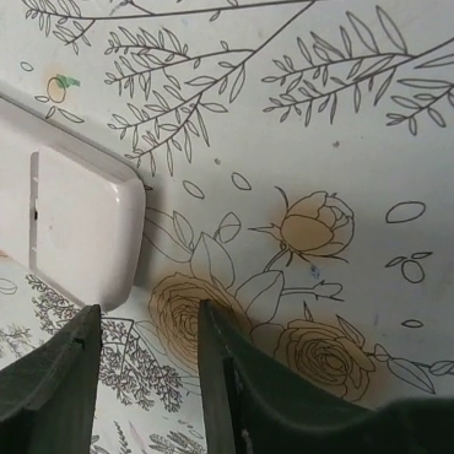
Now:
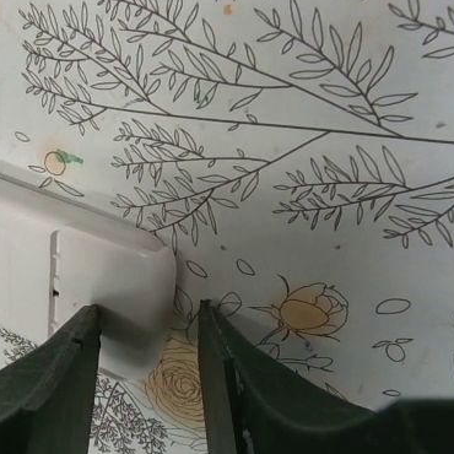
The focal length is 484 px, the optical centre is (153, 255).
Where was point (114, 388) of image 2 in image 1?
[129, 332]
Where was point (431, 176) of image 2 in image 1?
[437, 34]
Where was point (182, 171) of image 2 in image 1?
[169, 77]
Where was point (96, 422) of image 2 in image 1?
[116, 372]
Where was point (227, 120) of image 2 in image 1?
[208, 9]
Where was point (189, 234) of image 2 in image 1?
[183, 150]
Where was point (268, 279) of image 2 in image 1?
[265, 192]
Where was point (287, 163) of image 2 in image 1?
[273, 49]
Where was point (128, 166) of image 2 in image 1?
[119, 81]
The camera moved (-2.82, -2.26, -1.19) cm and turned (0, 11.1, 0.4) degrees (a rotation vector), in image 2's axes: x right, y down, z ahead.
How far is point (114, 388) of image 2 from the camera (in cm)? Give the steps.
Match in image 1: (129, 332)
Lens distortion: small
Without the rotation = (129, 332) rotated by (0, -11.1, -0.4) degrees = (33, 335)
Disparity in x = 33 - 114 = -81 px
Pixels from centre = 33 - 153 = -120 px
Depth = (focal length · move right - pixels from centre · move ahead) / disparity = (484 · (-2.82) - (-120) · (-1.19)) / (-81) = (-1364.88 - 142.8) / (-81) = -1507.68 / (-81) = 18.6 cm
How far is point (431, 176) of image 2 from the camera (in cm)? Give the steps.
Match in image 1: (437, 34)
Lens distortion: small
Without the rotation = (437, 34) rotated by (0, -11.1, -0.4) degrees = (321, 51)
Disparity in y = 51 - 176 = -125 px
Pixels from centre = 51 - 255 = -204 px
Depth = (focal length · move down - pixels from centre · move ahead) / disparity = (484 · (-2.26) - (-204) · (-1.19)) / (-125) = (-1093.84 - 242.76) / (-125) = -1336.6 / (-125) = 10.7 cm
